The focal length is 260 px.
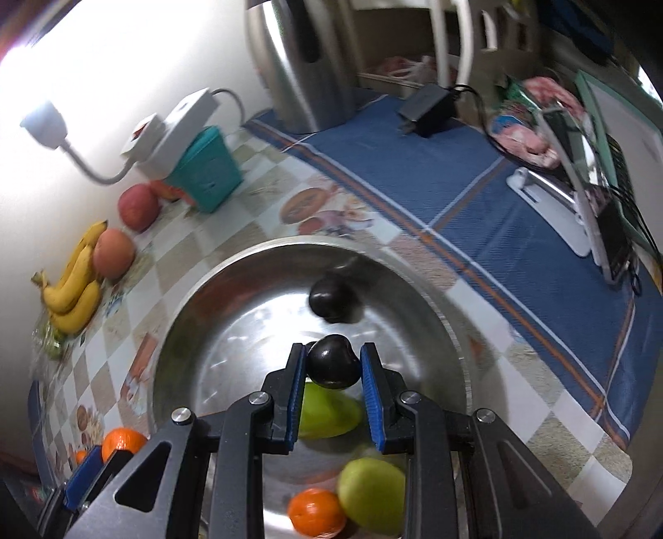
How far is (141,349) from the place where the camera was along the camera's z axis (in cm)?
21.5

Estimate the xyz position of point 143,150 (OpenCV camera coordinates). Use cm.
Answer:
(-17.5, -12.6, 16.5)

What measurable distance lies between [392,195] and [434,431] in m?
0.208

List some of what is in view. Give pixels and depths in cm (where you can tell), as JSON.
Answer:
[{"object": "dark plum", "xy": [333, 362], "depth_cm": 11.5}, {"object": "small orange", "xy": [316, 512]}, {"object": "green fruit", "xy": [331, 410], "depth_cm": 12.7}]

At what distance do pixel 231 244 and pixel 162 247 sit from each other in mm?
125

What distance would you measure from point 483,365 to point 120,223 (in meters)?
0.531

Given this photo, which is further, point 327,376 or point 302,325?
point 302,325

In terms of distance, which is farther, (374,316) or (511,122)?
(511,122)

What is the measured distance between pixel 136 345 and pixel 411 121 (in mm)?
406

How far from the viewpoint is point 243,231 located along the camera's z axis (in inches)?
9.73

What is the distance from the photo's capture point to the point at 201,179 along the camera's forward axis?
0.239m

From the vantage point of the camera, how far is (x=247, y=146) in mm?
339

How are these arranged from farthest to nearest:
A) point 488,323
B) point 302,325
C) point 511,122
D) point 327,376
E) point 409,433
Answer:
point 511,122 → point 302,325 → point 488,323 → point 327,376 → point 409,433

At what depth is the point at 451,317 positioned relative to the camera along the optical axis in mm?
132

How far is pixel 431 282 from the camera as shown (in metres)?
0.177

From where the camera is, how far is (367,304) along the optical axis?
17.8 cm

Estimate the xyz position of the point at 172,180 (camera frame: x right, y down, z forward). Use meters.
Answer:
(-0.177, -0.116, 0.227)

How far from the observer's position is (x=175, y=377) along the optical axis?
0.172 m
